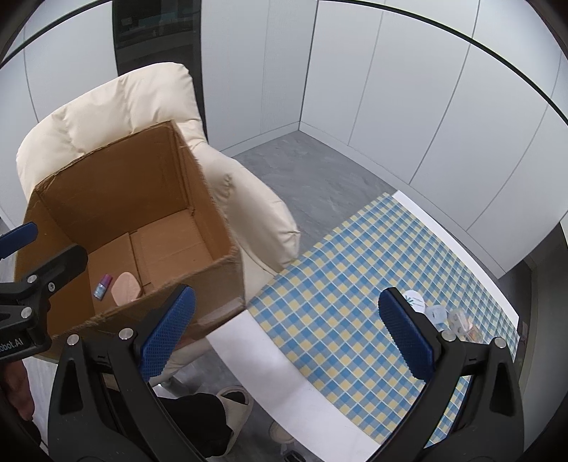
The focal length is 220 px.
The direct distance between the cream padded chair at column 117, row 103 and the small purple bottle at column 102, row 287 works out to 402 millimetres.
Seen from the camera, the small purple bottle at column 102, row 287 lies at a depth of 310 millimetres.
The checked tablecloth at column 341, row 270 lies at roughly 364 millimetres from the camera.
A straight line from pixel column 376, row 334 to the checked tablecloth at column 341, row 270 would be 126 millimetres long.
The distance from the camera to the cream padded chair at column 117, row 103 comes out to 324 millimetres.
Out of pixel column 267, row 279 and pixel column 376, row 334, the one further from the camera is pixel column 267, row 279.
From the look of it, pixel column 177, row 158 is 348 millimetres from the camera.
